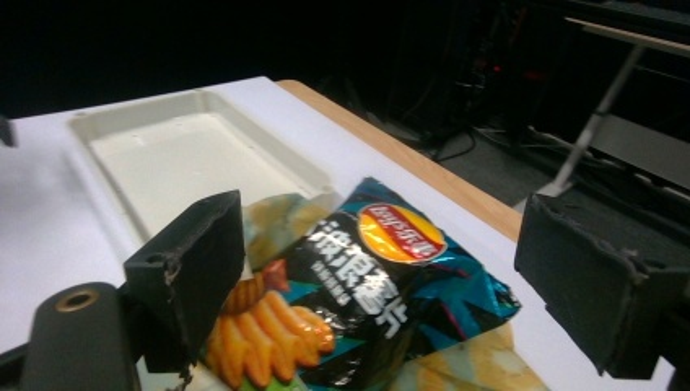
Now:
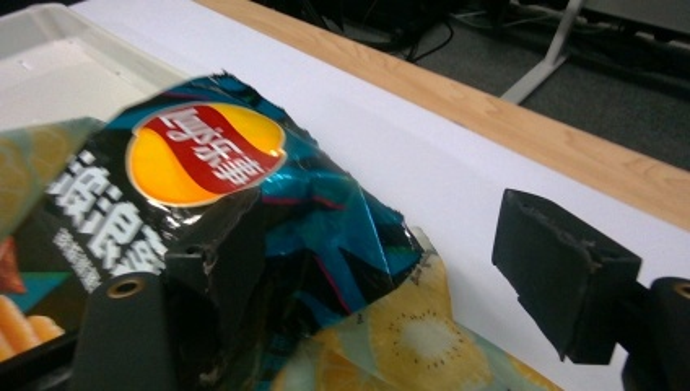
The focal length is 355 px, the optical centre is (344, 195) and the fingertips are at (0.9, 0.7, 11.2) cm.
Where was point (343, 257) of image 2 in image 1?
[464, 305]
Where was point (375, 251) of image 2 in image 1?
[490, 304]
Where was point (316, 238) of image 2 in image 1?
[448, 292]
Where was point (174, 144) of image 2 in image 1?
[384, 226]
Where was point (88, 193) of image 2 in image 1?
[338, 244]
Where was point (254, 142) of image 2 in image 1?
[427, 234]
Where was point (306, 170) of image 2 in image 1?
[457, 254]
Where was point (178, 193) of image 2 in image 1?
[392, 254]
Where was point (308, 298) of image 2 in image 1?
[428, 330]
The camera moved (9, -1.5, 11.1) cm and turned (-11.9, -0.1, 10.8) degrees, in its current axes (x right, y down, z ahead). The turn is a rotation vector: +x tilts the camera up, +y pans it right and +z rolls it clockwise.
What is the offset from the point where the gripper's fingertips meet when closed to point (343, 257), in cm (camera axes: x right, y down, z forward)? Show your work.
Match in image 1: (464, 305)
Lens distortion: small
Corrected for the turn = (464, 305) rotated by (11.9, 0.1, -10.8) degrees = (472, 205)
Parallax in x = 472 - 343 = 129 px
Pixels from centre = 472 - 344 = 128 px
Depth = (focal length · move right - pixels from centre · move ahead) / parallax = (355 · 9 - 128 · 11.1) / 129 = (3195 - 1420.8) / 129 = 1774.2 / 129 = 13.8 cm
Right of the camera = (x - centre x) · depth / focal length = (343 - 344) · 13.8 / 355 = 0.0 cm
Down from the camera = (y - centre y) · depth / focal length = (257 - 195) · 13.8 / 355 = 2.4 cm
From the fingertips = (right, down, depth) - fingertips = (0.0, 2.4, 13.8) - (0.9, 0.7, 11.2) = (-0.9, 1.7, 2.6) cm
Would closing now pinch that exact spot? no
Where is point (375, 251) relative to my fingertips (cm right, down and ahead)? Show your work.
Match in image 1: (490, 304)
Lens distortion: small
Corrected for the turn = (490, 304) rotated by (11.9, 0.1, -10.8) degrees = (496, 200)
Parallax in x = 496 - 375 = 121 px
Pixels from centre = 496 - 344 = 152 px
Depth = (focal length · move right - pixels from centre · move ahead) / parallax = (355 · 9 - 152 · 11.1) / 121 = (3195 - 1687.2) / 121 = 1507.8 / 121 = 12.5 cm
Right of the camera = (x - centre x) · depth / focal length = (375 - 344) · 12.5 / 355 = 1.1 cm
Down from the camera = (y - centre y) · depth / focal length = (251 - 195) · 12.5 / 355 = 2.0 cm
From the fingertips = (right, down, depth) - fingertips = (1.1, 2.0, 12.5) - (0.9, 0.7, 11.2) = (0.2, 1.3, 1.3) cm
Would closing now pinch that exact spot? maybe
